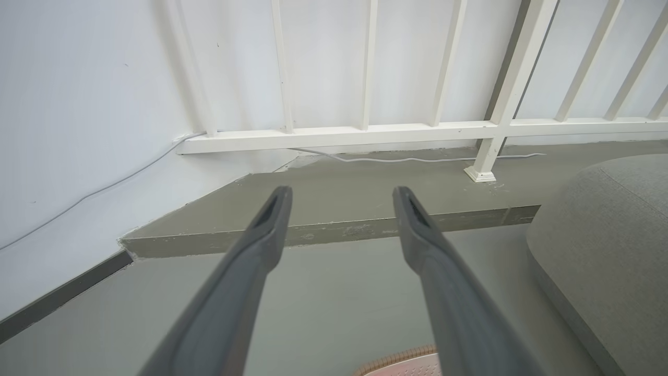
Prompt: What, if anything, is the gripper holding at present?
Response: Nothing

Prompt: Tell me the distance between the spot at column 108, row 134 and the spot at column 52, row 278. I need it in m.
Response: 0.332

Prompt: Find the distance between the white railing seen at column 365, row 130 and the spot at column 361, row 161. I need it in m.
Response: 0.233

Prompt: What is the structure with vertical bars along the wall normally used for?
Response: Preventing people from falling

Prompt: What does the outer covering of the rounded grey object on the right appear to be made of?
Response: Fabric

